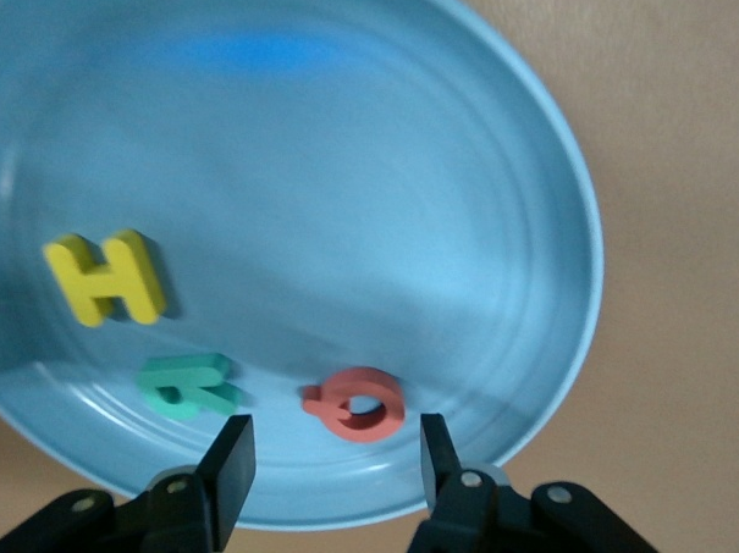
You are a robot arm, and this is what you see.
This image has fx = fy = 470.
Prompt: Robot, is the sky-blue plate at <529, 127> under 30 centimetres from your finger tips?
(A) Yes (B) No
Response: A

